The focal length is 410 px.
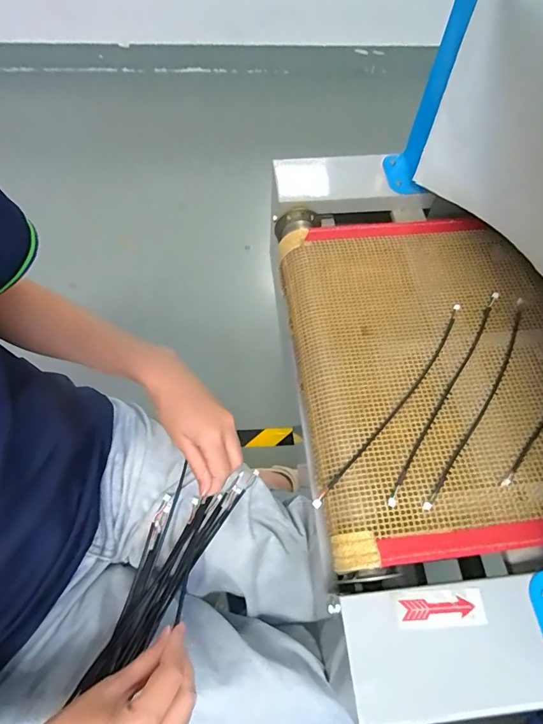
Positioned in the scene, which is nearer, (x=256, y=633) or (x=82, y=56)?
(x=256, y=633)

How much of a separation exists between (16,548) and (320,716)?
31.8 cm

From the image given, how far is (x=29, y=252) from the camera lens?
0.36 m

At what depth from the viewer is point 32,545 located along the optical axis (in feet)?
1.12

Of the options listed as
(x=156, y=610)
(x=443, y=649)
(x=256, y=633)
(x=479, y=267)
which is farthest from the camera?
(x=479, y=267)

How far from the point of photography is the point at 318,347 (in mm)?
455

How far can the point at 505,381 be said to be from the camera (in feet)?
1.44

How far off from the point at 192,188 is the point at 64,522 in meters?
2.27

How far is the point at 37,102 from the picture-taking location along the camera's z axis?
6.530ft

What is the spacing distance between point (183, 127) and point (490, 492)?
2.28 m

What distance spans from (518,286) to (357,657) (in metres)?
0.42

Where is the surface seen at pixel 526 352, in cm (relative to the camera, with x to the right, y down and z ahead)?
(28.5, -1.0, 45.6)

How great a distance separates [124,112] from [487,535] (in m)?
2.38

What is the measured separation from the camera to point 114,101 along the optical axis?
2.01 meters

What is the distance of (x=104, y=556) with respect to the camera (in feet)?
1.40

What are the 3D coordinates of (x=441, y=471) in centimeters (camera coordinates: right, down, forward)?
(16.2, 10.4, 38.8)

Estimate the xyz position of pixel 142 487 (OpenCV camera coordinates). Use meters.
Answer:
(-0.140, 0.136, 0.443)

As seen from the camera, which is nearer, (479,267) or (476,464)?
(476,464)

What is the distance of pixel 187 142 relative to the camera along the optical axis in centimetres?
215.8

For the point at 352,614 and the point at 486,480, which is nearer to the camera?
the point at 352,614

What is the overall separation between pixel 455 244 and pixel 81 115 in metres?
2.22

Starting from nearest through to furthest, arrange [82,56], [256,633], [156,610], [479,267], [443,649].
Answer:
[443,649] → [156,610] → [256,633] → [479,267] → [82,56]

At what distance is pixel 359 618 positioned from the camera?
0.32 meters
